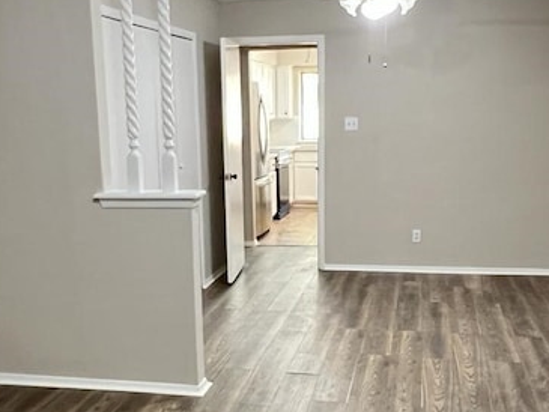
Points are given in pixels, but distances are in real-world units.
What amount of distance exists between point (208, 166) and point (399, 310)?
83.7 inches

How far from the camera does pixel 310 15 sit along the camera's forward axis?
6038 millimetres

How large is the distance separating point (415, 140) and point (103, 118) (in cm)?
324

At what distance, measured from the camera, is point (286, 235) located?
8.06m

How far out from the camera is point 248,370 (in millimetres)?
3912

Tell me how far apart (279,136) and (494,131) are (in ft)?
15.8

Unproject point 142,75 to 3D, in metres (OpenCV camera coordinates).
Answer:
(-0.87, -0.86, 4.64)

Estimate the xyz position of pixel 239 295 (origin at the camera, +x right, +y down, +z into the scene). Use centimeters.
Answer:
(-28, 72, 552)

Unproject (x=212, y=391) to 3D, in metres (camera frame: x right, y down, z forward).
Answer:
(-0.33, 0.99, 3.62)

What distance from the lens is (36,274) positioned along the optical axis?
366cm

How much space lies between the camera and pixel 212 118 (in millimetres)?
6142

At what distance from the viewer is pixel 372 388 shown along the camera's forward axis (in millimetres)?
3598

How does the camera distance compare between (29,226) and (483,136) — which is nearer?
(29,226)

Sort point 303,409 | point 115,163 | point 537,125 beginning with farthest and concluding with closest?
1. point 537,125
2. point 115,163
3. point 303,409

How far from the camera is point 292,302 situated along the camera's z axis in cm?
525

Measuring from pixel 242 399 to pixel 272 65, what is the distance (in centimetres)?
679

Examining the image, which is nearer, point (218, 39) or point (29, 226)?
point (29, 226)

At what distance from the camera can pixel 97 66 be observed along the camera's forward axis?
346cm

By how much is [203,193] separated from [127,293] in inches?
26.1

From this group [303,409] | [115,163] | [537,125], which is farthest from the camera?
[537,125]

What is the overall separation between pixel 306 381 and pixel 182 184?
223 cm

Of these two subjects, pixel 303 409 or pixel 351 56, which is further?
pixel 351 56

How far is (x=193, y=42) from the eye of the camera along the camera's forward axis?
18.2ft
